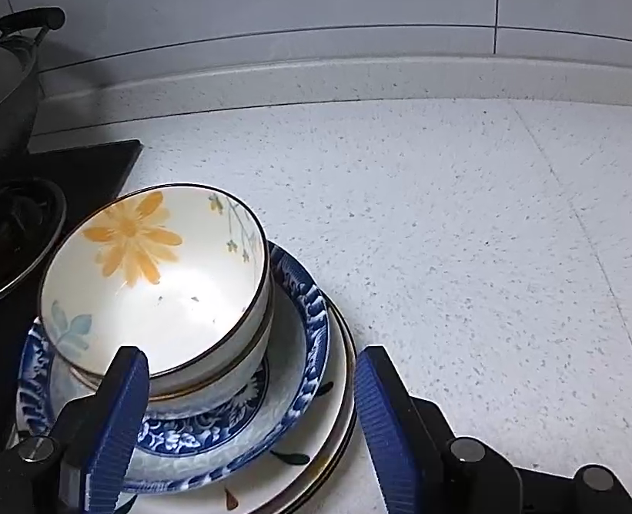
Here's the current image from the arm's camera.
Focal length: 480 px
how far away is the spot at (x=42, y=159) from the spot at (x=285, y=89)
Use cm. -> 30.3 centimetres
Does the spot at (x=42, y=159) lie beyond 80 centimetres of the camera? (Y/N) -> N
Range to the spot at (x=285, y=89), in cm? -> 52.5 centimetres
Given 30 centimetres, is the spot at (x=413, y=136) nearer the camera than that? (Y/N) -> N
